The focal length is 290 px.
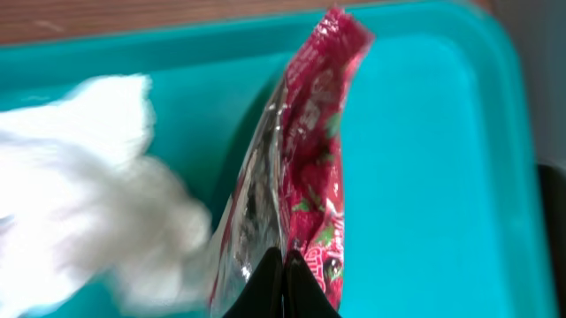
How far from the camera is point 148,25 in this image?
0.429 ft

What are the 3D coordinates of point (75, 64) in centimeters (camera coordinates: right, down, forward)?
(-8.6, -4.0, 11.7)

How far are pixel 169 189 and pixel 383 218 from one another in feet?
0.35

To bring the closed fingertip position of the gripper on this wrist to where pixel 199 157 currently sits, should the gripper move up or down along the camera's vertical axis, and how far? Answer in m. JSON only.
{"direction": "up", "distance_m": 0.035}

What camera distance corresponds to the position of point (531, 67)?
0.16m

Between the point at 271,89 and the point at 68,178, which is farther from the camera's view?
the point at 271,89

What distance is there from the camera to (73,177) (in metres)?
0.11

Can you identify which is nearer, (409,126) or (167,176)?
(167,176)

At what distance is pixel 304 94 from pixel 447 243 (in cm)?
12.0

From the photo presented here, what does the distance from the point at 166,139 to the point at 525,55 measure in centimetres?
20.2

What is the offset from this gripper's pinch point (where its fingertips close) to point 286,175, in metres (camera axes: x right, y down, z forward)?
(0.002, -0.028, 0.013)

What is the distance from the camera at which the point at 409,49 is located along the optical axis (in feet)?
0.50

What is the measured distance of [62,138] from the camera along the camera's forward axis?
0.373 feet

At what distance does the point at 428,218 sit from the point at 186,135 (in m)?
0.13

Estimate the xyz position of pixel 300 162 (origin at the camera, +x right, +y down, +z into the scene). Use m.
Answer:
(0.006, 0.001, 0.110)

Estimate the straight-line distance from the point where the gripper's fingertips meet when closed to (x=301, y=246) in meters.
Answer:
0.01

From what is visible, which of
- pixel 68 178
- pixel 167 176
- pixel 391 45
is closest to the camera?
pixel 68 178

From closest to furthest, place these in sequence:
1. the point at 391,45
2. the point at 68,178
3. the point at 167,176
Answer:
the point at 68,178 → the point at 167,176 → the point at 391,45

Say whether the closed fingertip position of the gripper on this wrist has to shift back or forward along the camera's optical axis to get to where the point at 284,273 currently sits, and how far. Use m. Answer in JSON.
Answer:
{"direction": "back", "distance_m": 0.017}

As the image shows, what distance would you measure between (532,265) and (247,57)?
19.7cm

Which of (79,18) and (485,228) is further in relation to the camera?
(485,228)

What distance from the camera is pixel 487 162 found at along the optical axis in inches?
6.37

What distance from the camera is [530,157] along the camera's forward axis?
160mm

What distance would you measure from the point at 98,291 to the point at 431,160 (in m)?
0.17

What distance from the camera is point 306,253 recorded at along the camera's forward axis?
0.10m

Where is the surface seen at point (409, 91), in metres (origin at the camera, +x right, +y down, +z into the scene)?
(0.067, -0.037, 0.152)

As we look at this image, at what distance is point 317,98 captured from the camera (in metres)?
0.11
